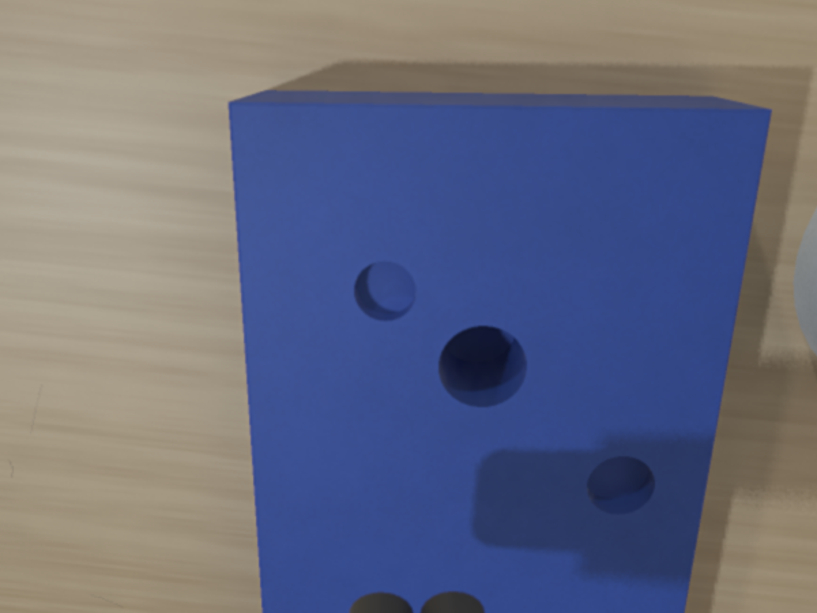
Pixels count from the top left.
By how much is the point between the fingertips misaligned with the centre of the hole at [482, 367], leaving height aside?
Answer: 0.032 meters.
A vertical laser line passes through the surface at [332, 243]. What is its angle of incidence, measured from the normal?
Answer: 0 deg.
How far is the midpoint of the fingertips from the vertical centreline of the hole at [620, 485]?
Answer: 0.038 meters.
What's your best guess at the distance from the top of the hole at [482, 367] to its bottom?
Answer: 0.022 meters.
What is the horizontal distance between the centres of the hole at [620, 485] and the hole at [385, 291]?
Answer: 0.058 meters.
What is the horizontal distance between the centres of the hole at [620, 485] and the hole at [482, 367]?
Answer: 0.036 meters.
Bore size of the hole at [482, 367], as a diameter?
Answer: 0.016 meters.
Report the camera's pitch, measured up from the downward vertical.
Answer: 18 deg.
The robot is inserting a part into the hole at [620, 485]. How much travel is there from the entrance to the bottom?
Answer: 0.006 meters.
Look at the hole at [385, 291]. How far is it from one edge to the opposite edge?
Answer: 0.011 meters.
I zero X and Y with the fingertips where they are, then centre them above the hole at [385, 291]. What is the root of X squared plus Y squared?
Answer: 0.045 meters.
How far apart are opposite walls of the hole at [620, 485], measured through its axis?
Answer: 0.013 meters.
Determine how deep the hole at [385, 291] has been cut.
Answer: 0.004 meters.
